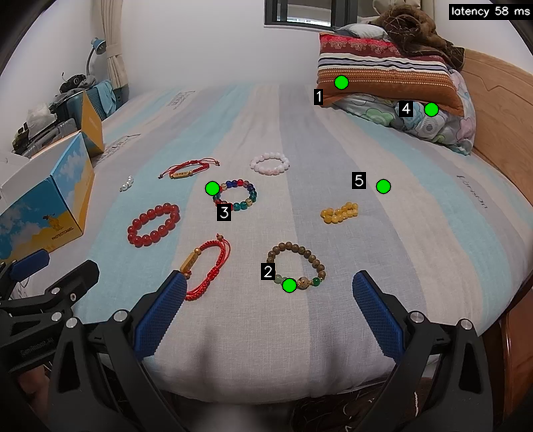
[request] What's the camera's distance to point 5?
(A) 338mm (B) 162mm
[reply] A
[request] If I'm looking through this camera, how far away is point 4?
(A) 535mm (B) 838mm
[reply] A
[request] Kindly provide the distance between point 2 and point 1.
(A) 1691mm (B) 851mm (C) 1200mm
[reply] B
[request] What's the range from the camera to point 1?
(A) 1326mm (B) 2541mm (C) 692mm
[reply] C
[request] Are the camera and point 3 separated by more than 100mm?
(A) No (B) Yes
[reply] B
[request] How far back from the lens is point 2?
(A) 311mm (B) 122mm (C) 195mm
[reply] C
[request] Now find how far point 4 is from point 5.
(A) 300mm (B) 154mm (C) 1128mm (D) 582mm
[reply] D
